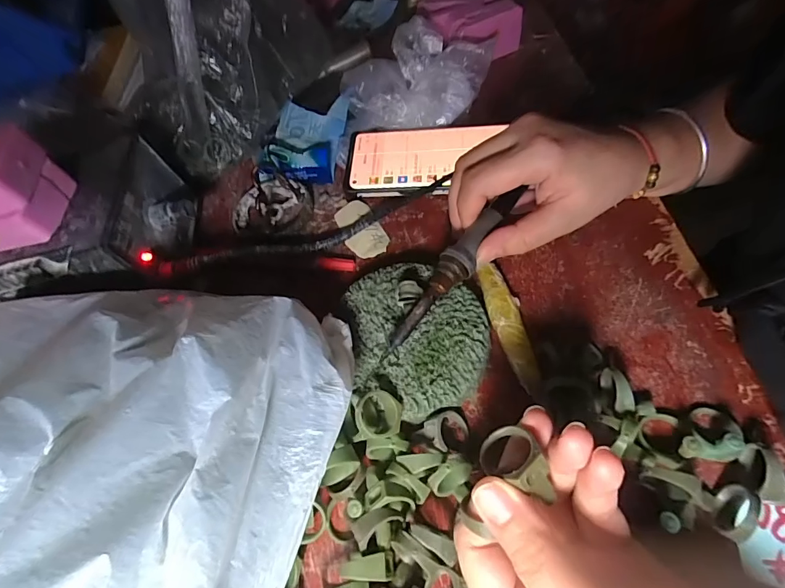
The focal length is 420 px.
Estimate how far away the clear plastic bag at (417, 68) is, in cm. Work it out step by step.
Opposite edges: (344, 75), (485, 75)
Physical size ≈ 13.3 cm
Size in pixels = 485 - 344 = 141 px
Depth = focal length × physical size / size in pixels = 420 × 13.3 / 141 = 39.6 cm
